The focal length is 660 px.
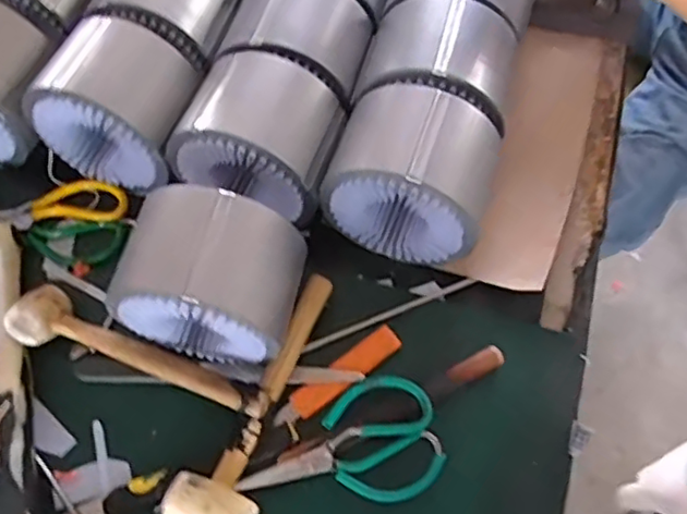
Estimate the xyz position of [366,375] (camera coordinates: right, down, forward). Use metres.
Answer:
(0.022, 0.113, 0.625)

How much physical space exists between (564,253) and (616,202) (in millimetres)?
366

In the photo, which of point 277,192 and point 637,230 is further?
point 637,230

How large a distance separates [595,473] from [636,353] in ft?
0.93

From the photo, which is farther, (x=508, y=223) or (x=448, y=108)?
(x=508, y=223)

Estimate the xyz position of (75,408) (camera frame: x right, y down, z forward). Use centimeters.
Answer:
(-26.0, 14.8, 63.8)

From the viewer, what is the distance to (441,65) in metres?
0.62

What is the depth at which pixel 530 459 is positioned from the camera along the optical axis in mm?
613

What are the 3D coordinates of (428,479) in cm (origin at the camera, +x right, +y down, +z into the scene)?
(7.7, 20.4, 59.9)

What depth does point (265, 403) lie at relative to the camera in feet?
1.93

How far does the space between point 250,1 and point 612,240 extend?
0.67m

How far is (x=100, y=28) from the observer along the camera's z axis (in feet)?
2.08

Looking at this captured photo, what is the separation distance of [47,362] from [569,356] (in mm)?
517

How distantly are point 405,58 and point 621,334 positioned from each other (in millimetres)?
1022

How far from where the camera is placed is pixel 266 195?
65.8cm

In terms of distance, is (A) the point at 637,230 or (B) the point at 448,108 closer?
(B) the point at 448,108

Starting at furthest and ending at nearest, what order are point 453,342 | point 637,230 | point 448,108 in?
point 637,230 > point 453,342 > point 448,108

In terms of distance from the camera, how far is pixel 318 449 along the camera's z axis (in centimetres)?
59.2

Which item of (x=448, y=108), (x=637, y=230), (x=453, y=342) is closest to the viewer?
(x=448, y=108)

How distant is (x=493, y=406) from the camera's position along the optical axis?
2.051ft

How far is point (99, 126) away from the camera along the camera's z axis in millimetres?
639

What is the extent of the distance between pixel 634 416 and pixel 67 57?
1.29 meters

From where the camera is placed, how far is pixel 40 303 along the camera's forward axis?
636mm
